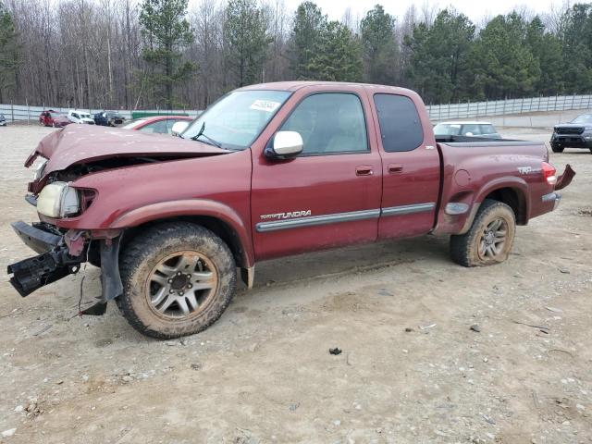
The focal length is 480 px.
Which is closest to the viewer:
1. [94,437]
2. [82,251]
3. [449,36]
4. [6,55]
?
[94,437]

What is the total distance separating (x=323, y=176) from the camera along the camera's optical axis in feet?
13.1

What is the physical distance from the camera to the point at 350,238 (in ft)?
14.3

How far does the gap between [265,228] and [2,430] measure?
82.5 inches

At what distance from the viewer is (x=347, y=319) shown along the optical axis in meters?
3.98

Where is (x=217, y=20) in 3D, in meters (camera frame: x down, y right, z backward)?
(-26.35, -10.24, -63.12)

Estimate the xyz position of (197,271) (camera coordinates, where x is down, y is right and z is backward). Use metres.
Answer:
(0.37, -0.74, -3.63)

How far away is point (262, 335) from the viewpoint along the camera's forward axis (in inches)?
146

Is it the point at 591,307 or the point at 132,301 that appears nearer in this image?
the point at 132,301

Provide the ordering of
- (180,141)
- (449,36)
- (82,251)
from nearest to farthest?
(82,251)
(180,141)
(449,36)

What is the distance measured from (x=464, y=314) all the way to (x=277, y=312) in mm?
1613

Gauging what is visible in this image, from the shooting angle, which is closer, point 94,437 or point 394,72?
point 94,437

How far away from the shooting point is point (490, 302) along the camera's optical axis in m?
4.42

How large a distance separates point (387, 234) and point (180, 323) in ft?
6.91

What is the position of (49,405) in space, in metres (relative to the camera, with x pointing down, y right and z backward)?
(1.07, -1.44, -2.82)

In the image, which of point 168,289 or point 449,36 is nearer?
point 168,289

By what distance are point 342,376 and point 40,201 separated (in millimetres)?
2378

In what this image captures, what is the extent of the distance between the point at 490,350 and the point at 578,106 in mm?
67492

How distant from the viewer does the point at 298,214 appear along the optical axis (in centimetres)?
394

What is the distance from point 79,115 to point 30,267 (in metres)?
38.6

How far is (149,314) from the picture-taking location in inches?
135

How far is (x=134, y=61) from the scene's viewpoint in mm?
62125

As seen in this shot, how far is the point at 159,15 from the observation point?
42.7 metres
